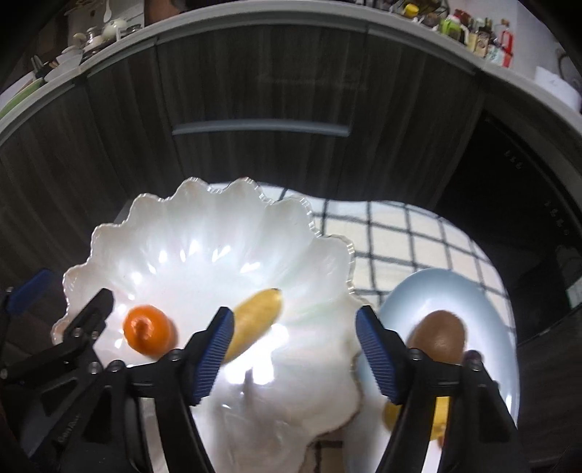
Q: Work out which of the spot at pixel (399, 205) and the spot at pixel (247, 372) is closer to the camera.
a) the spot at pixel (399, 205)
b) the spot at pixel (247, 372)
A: b)
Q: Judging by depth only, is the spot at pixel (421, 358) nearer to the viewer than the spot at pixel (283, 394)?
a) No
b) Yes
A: b)
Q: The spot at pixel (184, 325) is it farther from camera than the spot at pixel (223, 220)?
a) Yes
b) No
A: b)
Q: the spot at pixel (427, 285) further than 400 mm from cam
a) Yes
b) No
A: b)
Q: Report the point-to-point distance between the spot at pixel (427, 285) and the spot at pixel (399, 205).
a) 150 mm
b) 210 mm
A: a)
